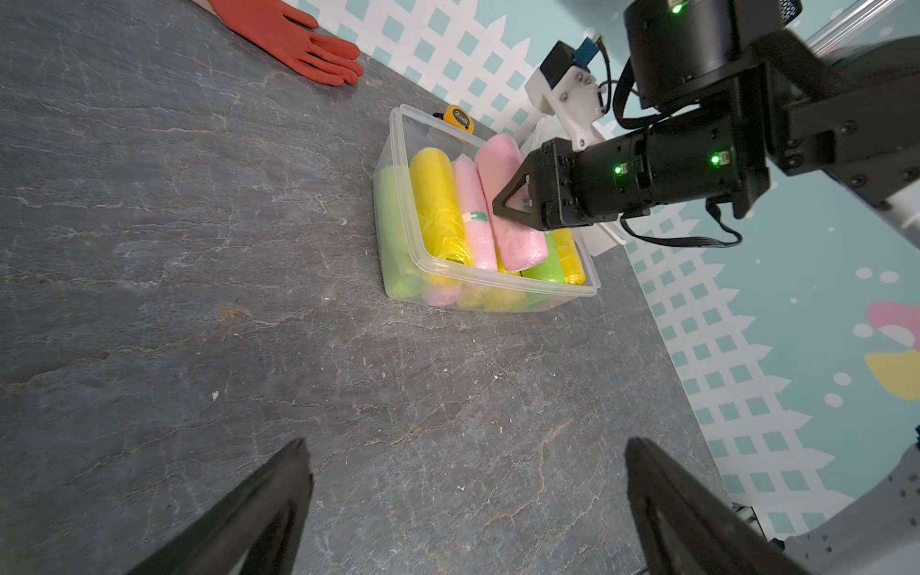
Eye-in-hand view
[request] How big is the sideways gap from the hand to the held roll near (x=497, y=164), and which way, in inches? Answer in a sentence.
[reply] The horizontal offset in the image from the tool tip to the held roll near (x=497, y=164) is 1.4 in right.
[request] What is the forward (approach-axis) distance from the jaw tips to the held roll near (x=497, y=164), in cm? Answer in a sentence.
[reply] Along the gripper's pointing direction, the held roll near (x=497, y=164) lies ahead of the fingertips by 30.9 cm.
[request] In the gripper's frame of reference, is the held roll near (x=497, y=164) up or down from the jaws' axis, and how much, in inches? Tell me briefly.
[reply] It's 1.3 in up.
